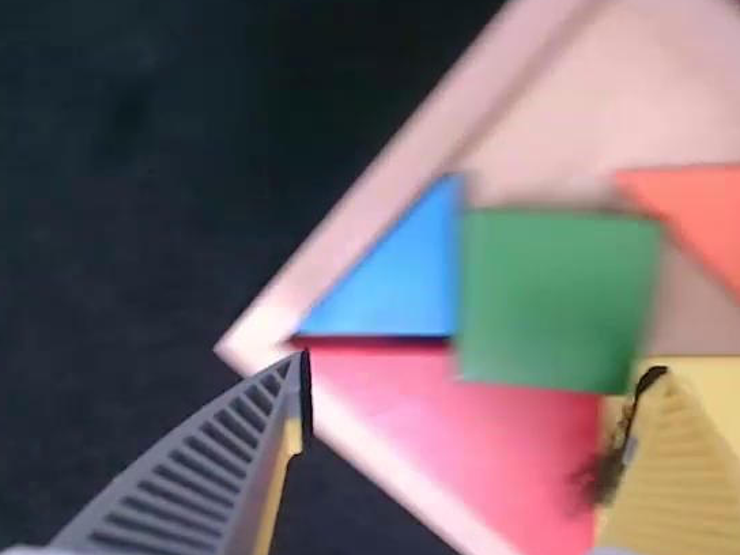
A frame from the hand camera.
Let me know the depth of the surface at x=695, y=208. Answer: About 0.12 meters.
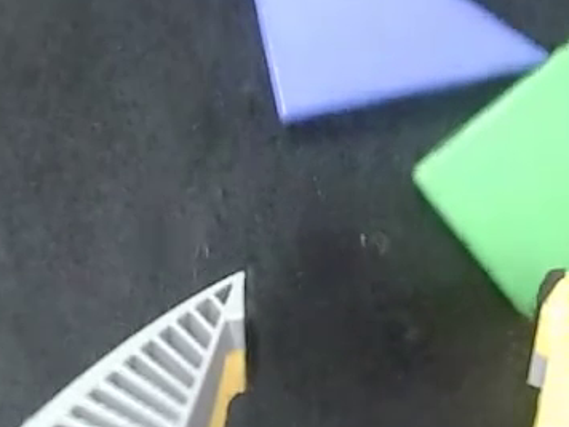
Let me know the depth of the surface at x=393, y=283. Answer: About 0.14 meters.
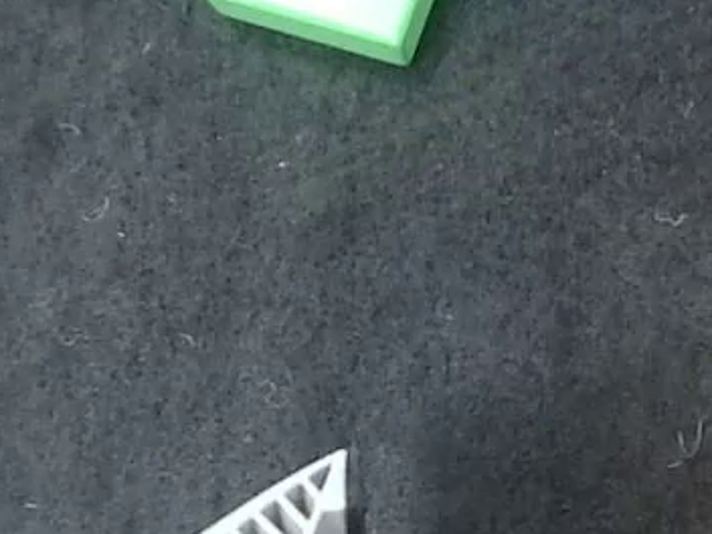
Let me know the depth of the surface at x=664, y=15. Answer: About 0.14 meters.
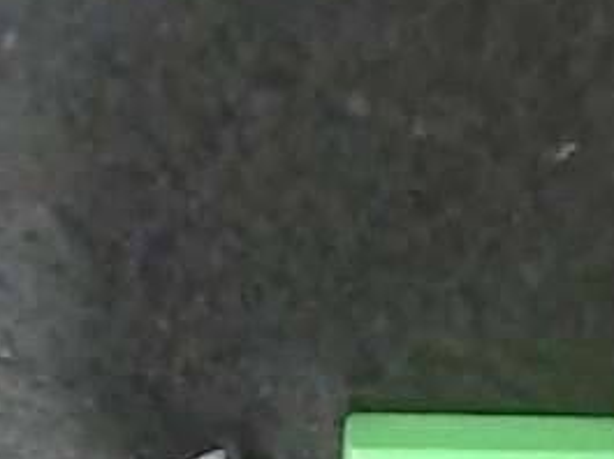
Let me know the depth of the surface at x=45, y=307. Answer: About 0.11 meters.
